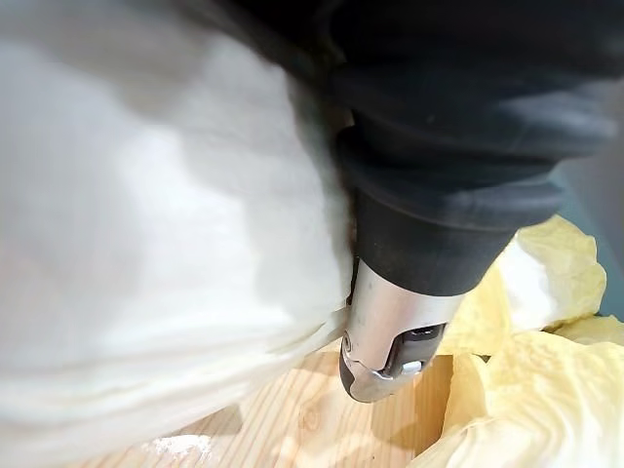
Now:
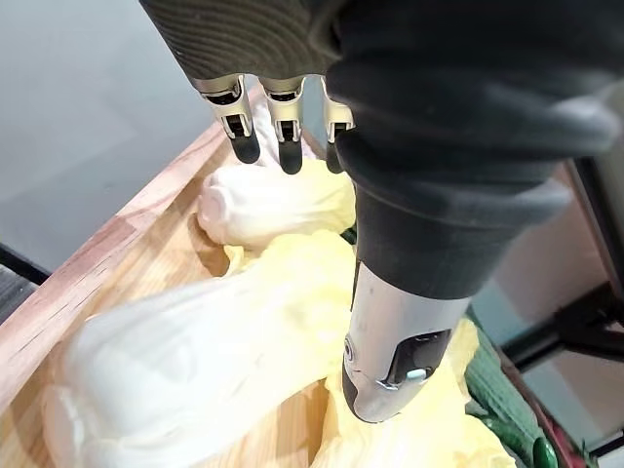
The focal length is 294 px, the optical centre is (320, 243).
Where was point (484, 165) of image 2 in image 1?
on the gripper
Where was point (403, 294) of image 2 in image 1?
on the gripper
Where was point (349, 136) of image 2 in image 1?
on the gripper
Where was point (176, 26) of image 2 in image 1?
moved
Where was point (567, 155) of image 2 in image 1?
on the gripper
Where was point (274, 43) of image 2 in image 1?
moved
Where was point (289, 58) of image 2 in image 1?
moved
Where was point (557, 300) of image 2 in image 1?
out of view
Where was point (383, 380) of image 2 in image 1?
on the gripper
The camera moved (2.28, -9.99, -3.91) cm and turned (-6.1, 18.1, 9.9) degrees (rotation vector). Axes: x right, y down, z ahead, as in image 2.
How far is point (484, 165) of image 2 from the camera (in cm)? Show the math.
In image 1: it moves with the camera, so can't triangulate
Depth ≈ 4.9 cm
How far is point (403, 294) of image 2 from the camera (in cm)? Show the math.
In image 1: it moves with the camera, so can't triangulate
Depth ≈ 7.2 cm
